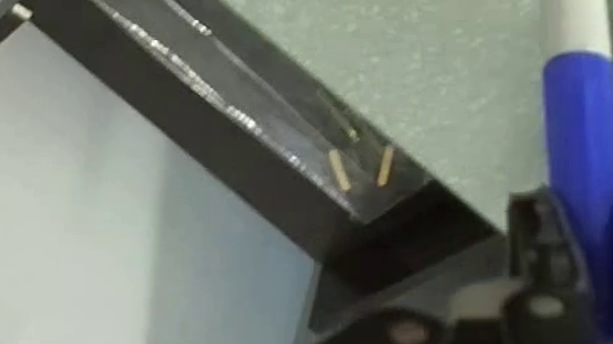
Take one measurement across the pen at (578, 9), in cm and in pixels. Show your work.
Actual size: about 1.1 cm
Opposite edges: (543, 12), (607, 7)
Size in the image = sqrt((607 - 543)^2 + (12 - 7)^2) = 64 px
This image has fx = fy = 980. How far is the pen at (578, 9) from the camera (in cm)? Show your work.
Depth = focal length * actual size / size in the image = 980 * 1.1 / 64 = 16.8 cm
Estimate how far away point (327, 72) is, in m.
0.423
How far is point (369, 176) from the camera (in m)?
0.569
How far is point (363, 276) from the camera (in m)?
0.589
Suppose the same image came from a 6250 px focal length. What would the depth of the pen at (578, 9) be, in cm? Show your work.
Depth = focal length * actual size / size in the image = 6250 * 1.1 / 64 = 107.4 cm
